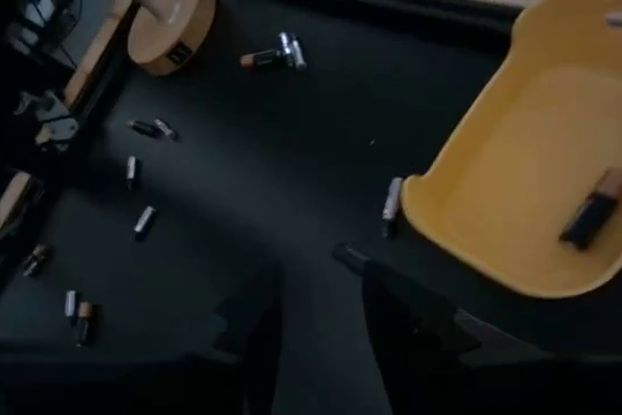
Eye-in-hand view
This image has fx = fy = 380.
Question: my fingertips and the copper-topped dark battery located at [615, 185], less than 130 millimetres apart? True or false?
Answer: False.

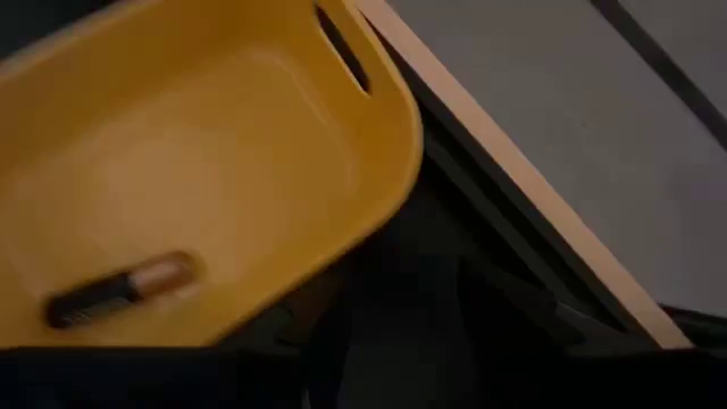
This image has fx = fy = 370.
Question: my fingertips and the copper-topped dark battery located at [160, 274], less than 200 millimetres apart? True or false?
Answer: True.

